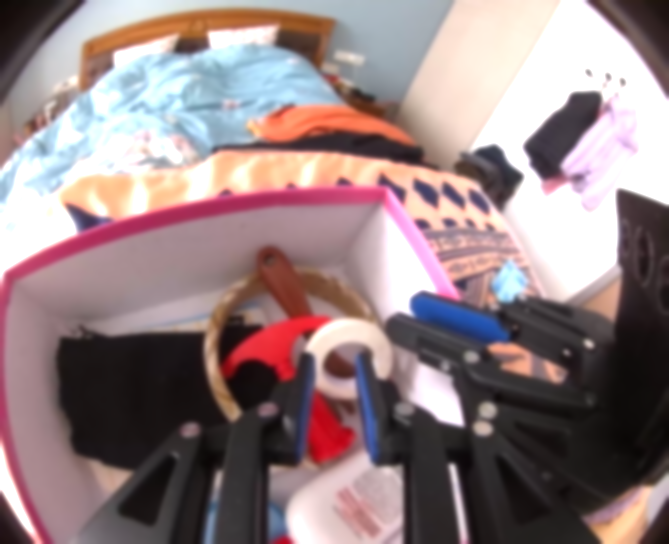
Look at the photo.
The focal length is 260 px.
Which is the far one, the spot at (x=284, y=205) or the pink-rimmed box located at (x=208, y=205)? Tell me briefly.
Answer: The spot at (x=284, y=205) is the farther one.
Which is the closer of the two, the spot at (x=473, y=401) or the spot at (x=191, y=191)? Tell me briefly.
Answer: The spot at (x=473, y=401) is closer.
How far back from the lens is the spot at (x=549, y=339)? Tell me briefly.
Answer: The spot at (x=549, y=339) sits about 10.2 cm away.
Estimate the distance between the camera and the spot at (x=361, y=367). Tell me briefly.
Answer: About 10.5 cm from the camera.
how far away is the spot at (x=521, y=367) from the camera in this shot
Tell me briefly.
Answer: Somewhere near 27.5 cm.
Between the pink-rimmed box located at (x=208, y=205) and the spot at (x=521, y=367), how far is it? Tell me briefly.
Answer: Around 38.4 cm, point to point.
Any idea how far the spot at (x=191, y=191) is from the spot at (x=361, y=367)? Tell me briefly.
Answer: The distance is about 29.8 cm.
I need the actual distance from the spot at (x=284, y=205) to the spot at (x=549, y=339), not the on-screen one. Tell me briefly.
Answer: It's about 17.2 cm.
